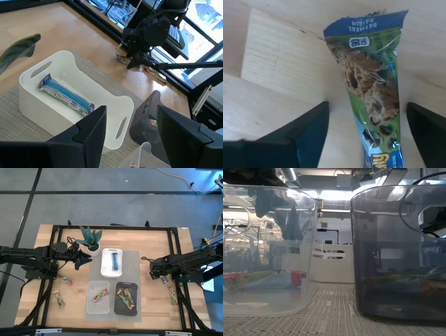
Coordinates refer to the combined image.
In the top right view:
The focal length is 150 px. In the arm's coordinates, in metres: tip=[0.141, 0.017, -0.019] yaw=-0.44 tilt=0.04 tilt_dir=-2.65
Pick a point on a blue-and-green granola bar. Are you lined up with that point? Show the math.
Blue-and-green granola bar: at (372, 101)
Spot straight below the gripper: (370, 109)
Gap right in the picture: about -0.001 m
Gap up in the picture: about 0.018 m
Picture right, in the arm's axes = (cos(yaw), sin(yaw)) = (cos(-0.44), sin(-0.44)) = (0.905, -0.426)
Picture up, in the arm's axes = (-sin(yaw), cos(yaw)) = (0.426, 0.905)
Move = gap right * picture right + gap up * picture up = -0.001 * (0.905, -0.426) + 0.018 * (0.426, 0.905) = (0.007, 0.017) m
Goal = tip + move = (0.141, 0.017) + (0.007, 0.017) = (0.148, 0.034) m
Length of the move = sqrt(0.007^2 + 0.017^2) = 0.018 m
Lined up (within 0.02 m)? 0.018 < 0.02, so yes
